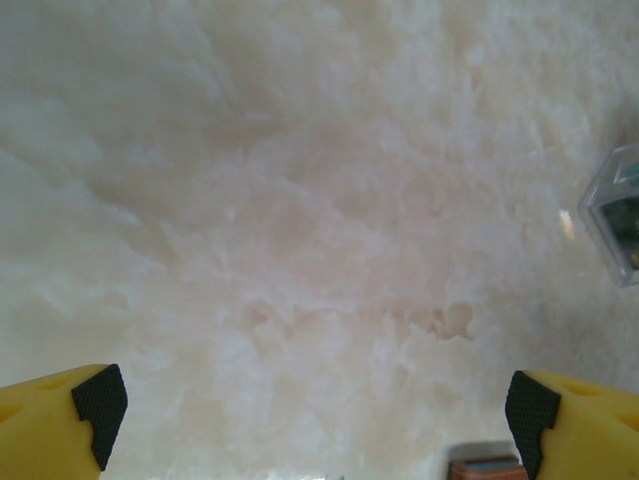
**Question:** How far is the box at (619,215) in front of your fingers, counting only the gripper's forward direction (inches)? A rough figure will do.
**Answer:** Approximately 11 in.

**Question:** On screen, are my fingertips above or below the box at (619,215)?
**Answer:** In the photo, the fingertips are below the box at (619,215).

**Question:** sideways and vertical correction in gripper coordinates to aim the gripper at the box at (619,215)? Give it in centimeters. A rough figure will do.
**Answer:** Shift 29 cm right and 7 cm down.

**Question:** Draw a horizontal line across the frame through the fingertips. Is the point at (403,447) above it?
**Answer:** No.

